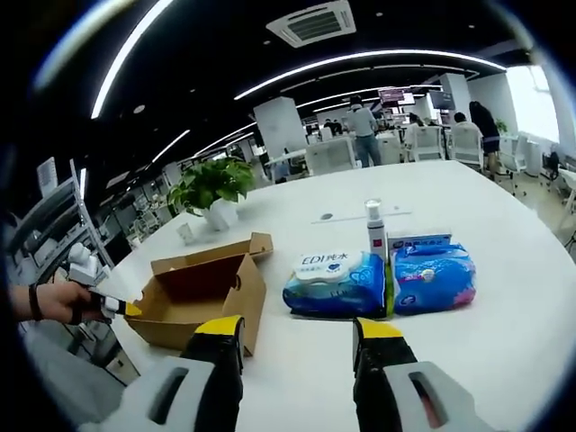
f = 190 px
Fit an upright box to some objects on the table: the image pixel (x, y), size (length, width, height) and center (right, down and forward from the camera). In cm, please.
blue wet wipes pack: [340, 283], [14.4, 6.9, 6.8], [6.9, 10.3, 26.1] cm

